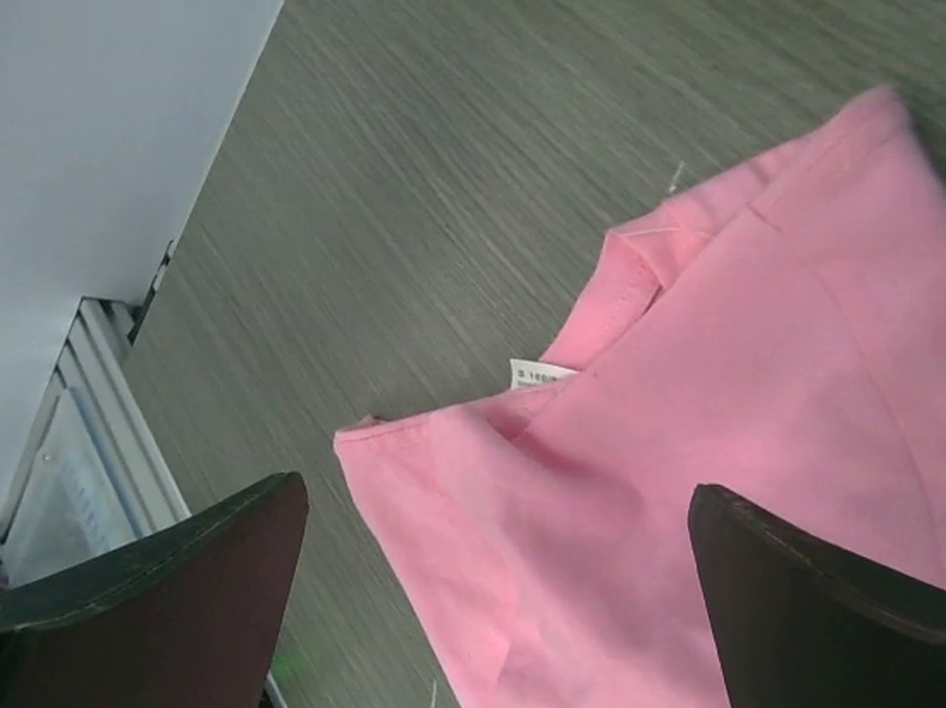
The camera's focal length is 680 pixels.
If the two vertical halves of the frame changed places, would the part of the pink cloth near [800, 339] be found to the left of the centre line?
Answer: Yes.
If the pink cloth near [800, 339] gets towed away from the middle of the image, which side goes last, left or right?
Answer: Left.
